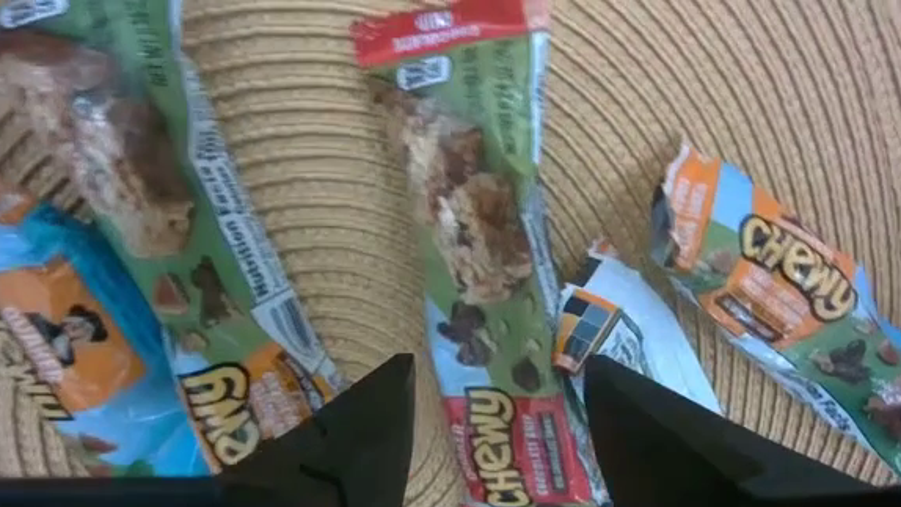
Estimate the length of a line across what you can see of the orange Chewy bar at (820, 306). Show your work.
True size: about 3.4 cm
Edge pixels: (769, 370), (855, 264)
Size in the image = sqrt((855 - 769)^2 + (370 - 264)^2) = 136 px
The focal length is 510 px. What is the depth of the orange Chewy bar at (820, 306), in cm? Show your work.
Depth = focal length * true size / size in the image = 510 * 3.4 / 136 = 12.8 cm
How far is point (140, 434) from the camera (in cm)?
10.4
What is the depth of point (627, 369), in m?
0.10
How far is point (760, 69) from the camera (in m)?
0.13
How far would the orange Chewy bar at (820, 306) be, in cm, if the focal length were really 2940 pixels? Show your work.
Depth = focal length * true size / size in the image = 2940 * 3.4 / 136 = 73.5 cm
